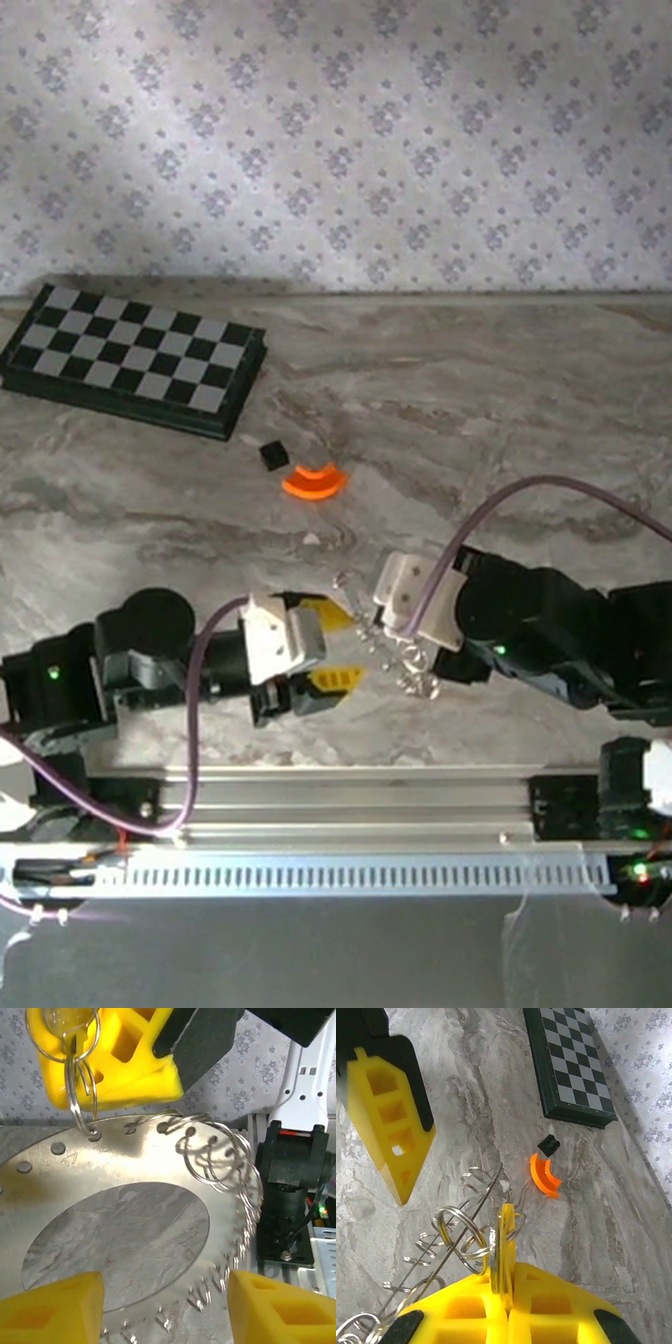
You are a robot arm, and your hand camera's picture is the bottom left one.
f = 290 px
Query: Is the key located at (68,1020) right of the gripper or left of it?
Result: left
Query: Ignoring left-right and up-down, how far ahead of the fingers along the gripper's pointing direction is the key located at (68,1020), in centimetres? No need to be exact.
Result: ~2 centimetres
